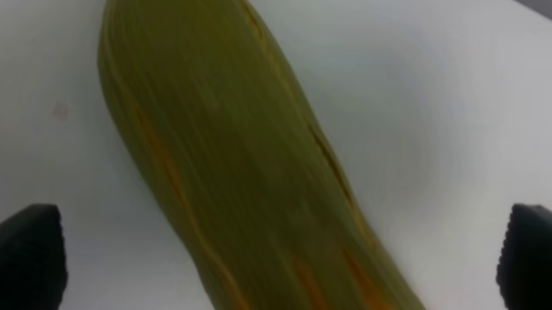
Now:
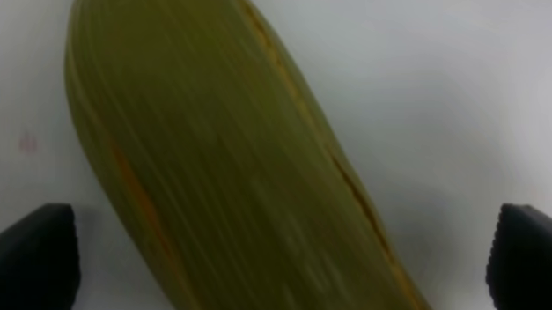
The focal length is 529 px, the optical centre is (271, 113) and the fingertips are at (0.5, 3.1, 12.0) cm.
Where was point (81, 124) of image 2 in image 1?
[112, 97]
